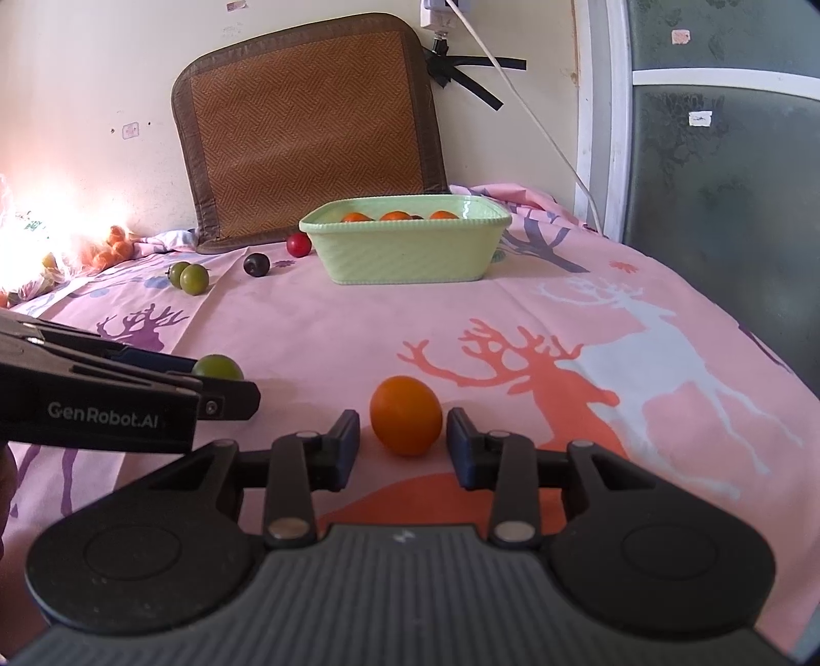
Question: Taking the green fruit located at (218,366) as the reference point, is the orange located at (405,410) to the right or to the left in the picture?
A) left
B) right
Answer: B) right

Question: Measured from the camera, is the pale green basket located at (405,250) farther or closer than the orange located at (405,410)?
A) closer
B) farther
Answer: B) farther

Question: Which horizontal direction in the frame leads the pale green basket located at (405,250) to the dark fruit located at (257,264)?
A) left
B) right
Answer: A) left

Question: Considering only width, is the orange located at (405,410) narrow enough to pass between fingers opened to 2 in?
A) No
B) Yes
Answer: B) Yes

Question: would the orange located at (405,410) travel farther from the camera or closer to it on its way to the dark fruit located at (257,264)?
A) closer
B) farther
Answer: B) farther

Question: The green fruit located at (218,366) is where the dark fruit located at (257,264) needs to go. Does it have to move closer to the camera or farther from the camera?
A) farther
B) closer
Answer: B) closer

